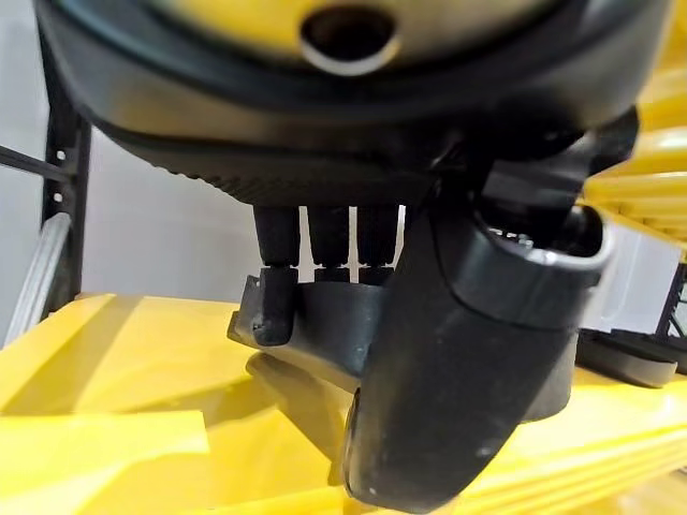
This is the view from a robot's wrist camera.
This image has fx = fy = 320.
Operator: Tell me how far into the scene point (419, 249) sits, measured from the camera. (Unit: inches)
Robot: Around 2.6 inches
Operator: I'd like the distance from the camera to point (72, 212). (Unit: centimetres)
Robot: Around 50.4 centimetres
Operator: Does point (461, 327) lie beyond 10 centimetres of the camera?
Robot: No
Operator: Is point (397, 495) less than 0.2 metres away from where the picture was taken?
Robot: Yes
